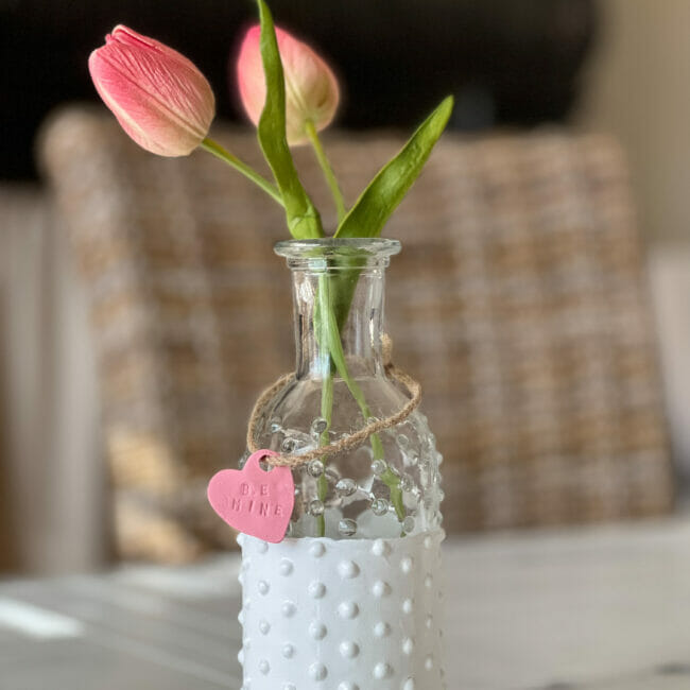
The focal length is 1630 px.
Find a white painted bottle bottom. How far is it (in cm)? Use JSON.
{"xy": [343, 615], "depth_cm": 55.5}
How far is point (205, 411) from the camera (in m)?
1.280
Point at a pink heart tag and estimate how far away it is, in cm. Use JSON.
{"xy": [255, 498], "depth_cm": 56.5}
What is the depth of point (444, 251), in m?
1.471
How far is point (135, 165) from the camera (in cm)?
130.1
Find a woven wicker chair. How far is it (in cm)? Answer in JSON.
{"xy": [453, 322], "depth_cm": 145.8}
